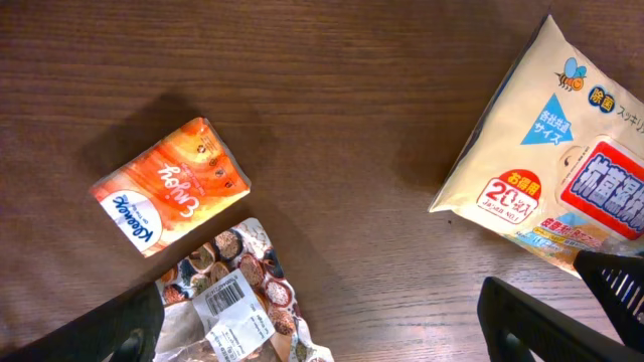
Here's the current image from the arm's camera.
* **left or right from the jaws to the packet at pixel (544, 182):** right
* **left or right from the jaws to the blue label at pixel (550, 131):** right
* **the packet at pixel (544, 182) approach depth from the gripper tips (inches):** 4.8
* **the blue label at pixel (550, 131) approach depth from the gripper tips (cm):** 12.9
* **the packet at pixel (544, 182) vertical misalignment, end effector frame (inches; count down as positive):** 0.9
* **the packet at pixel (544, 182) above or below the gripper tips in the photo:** above
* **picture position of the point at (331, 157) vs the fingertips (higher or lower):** higher
